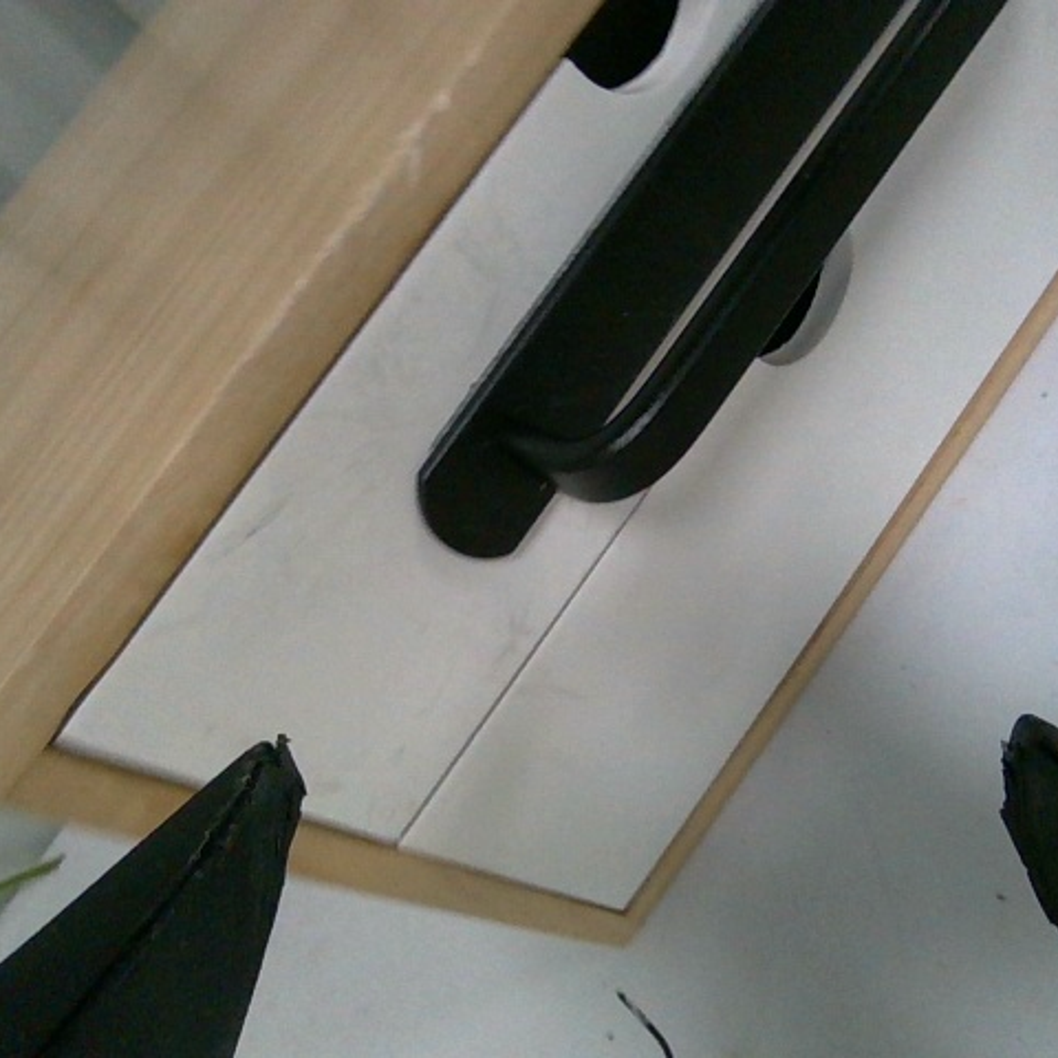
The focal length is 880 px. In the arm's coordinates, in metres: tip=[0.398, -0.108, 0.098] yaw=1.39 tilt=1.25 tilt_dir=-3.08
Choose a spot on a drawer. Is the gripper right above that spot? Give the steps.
Drawer: at (349, 594)
Where the gripper would land: (968, 984)
Gap right in the picture ≈ -0.058 m
Gap up in the picture ≈ 0.042 m
Picture right, in the arm's axes = (cos(yaw), sin(yaw)) = (cos(1.39), sin(1.39)) = (0.180, 0.984)
Picture up, in the arm's axes = (-sin(yaw), cos(yaw)) = (-0.984, 0.180)
Move = gap right * picture right + gap up * picture up = -0.058 * (0.180, 0.984) + 0.042 * (-0.984, 0.180) = (-0.052, -0.050) m
Goal = tip + move = (0.398, -0.108) + (-0.052, -0.050) = (0.346, -0.158) m
Length of the move = sqrt((-0.052)^2 + (-0.050)^2) = 0.072 m
Lined up (within 0.02 m)? 0.072 >= 0.02, so no
